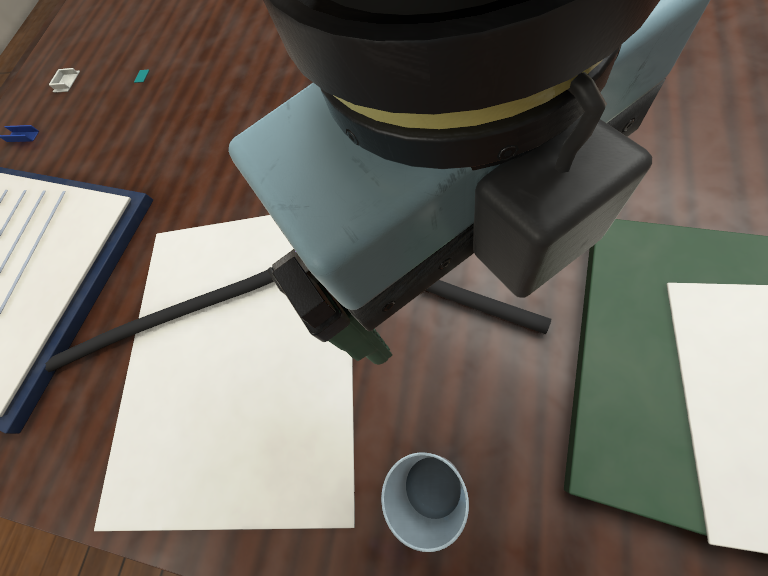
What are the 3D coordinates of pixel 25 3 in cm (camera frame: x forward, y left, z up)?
(257.8, 246.8, 195.9)

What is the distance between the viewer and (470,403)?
0.386 metres

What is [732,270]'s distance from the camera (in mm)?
361

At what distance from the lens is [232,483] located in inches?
15.87

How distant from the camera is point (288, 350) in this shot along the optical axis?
17.58 inches

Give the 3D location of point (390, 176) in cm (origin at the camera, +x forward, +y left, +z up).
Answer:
(7.8, -0.1, 2.3)

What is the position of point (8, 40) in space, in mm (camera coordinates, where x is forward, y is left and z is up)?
(2505, 2512, 1656)

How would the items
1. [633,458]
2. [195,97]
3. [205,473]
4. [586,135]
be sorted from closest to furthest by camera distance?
[586,135] < [633,458] < [205,473] < [195,97]

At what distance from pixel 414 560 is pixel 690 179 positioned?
500mm

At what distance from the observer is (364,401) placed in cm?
40.9

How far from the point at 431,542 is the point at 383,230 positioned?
294 millimetres

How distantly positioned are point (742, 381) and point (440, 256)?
0.379 meters

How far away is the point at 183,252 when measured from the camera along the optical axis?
0.535m

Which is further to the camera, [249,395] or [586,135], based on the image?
[249,395]

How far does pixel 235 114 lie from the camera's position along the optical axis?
24.57 inches

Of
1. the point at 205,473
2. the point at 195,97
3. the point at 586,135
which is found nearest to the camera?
the point at 586,135

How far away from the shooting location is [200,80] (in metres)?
0.677

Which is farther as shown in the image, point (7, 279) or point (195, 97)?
point (195, 97)

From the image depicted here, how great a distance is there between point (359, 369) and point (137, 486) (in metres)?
0.284

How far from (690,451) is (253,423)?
1.379 ft

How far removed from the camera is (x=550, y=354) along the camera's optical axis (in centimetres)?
38.8

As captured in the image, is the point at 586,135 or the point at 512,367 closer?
the point at 586,135

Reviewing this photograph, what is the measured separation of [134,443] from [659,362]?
0.570 metres
